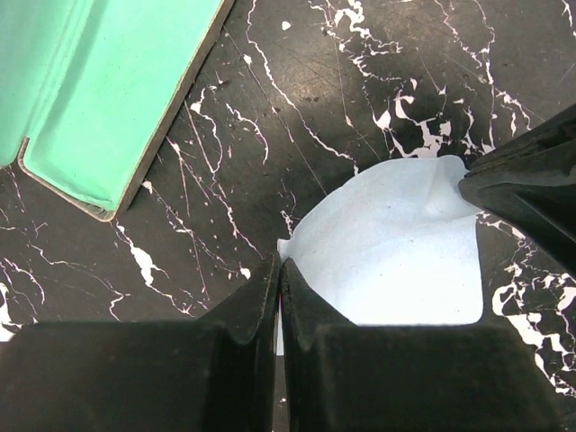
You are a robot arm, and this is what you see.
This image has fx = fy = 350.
Query: Identify whichever of the surface at 503,36 and the surface at 112,162 lies farther from the camera.
Result: the surface at 112,162
Query: What is the distance between the surface at 112,83 and the surface at 112,162, measured point to point?
Result: 4.6 centimetres
Query: Estimate the true distance between the surface at 258,214 and the surface at 503,36.
Result: 16.3 centimetres
Query: What is the distance between the camera and the surface at 258,214?
Result: 21.8 centimetres
Query: Give me the range from the camera to the surface at 227,25.
Result: 19.1 centimetres
Query: Distance of the surface at 112,83 from the lens?
Result: 20.4 centimetres
